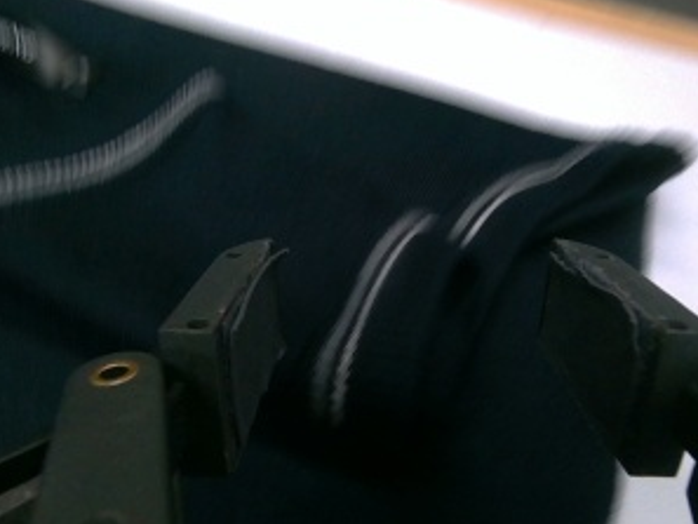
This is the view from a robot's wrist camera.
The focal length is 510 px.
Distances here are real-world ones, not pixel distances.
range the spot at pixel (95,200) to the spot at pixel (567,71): 22.4 centimeters
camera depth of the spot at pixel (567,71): 25.1 centimeters
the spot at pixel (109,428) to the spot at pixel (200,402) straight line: 1.6 centimeters
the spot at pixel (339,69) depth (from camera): 23.9 centimeters
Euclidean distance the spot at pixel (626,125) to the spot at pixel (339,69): 13.3 centimeters
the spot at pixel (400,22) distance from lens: 27.4 centimeters
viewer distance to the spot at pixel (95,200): 19.4 centimeters
